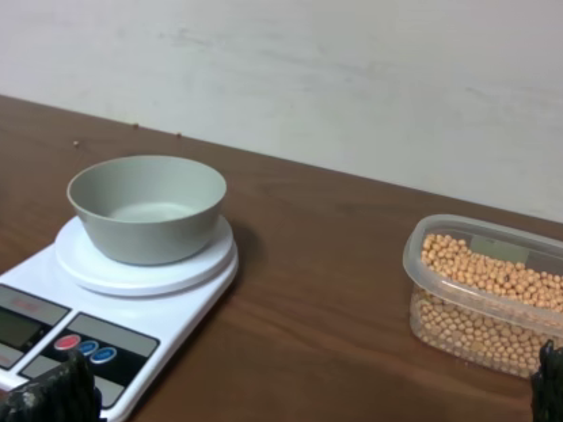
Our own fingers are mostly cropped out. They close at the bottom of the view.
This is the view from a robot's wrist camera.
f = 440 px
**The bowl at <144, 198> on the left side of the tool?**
yes

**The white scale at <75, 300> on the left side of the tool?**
yes

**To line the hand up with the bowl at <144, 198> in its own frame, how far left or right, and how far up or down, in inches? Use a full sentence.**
The alignment correction needed for the bowl at <144, 198> in the gripper's own frame is 5.8 inches to the left and 2.2 inches down.

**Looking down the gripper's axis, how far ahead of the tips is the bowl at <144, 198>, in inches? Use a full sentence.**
Ignoring sideways offset, the bowl at <144, 198> is ahead of the fingertips along the gripper's axis by 11.8 inches.

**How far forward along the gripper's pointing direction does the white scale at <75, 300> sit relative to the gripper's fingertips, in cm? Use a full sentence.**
Only counting the approach direction, the white scale at <75, 300> is forward of the fingertip plane by 19.4 centimetres.

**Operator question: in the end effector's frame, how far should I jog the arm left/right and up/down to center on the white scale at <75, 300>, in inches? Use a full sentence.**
The sideways and vertical offset from the gripper's axis to the white scale at <75, 300> is 6.6 inches to the left and 3.8 inches down.

